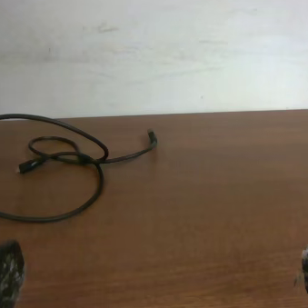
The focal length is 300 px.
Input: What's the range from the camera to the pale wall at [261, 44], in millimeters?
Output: It's about 570 mm away.
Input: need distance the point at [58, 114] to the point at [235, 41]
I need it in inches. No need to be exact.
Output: Somewhere around 15 in.
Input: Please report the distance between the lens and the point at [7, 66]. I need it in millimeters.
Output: It's 579 mm away.
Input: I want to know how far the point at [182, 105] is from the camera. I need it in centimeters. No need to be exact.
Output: Its depth is about 63 cm.
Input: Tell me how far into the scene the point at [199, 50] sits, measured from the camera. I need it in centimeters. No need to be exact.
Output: 57 cm.
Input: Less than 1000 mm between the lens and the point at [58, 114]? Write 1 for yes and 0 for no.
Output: 1
